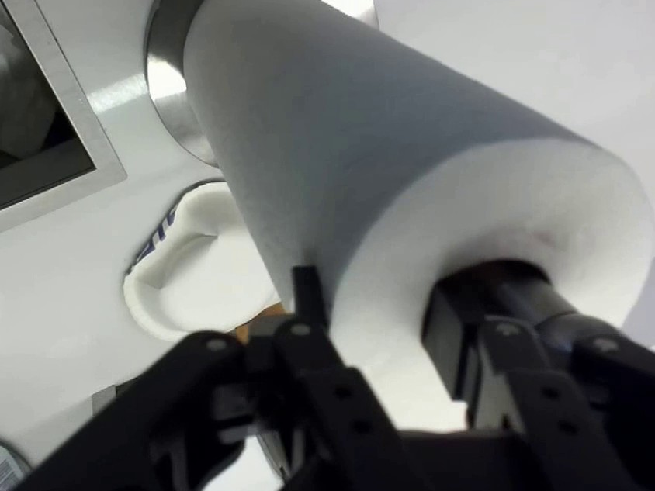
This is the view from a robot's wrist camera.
> Let me know the depth of the spot at (x=484, y=393). I need it in m.
0.120 m
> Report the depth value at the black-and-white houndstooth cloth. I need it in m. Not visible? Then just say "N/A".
N/A
> Checking: how far is the bowl at (x=206, y=273) from the spot at (x=162, y=251)? I need it in m. Not visible? Then just say "N/A".
0.040 m
